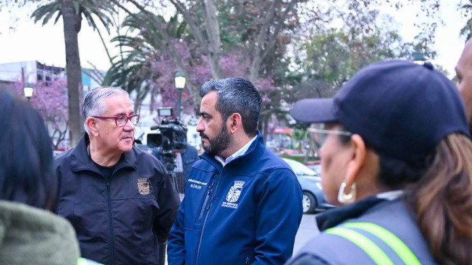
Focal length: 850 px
Which one is more distant from the lens: the navy baseball cap at (394, 108) or the man in dark jacket at (228, 233)? Format: JSON -> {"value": "man in dark jacket"}
To pick up the navy baseball cap at (394, 108), how wide is it across? (Unit: feet) Format: JSON -> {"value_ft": 0.5}
What is the real-world size of the navy baseball cap at (394, 108) at its longest? (Unit: feet) Format: JSON -> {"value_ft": 0.9}
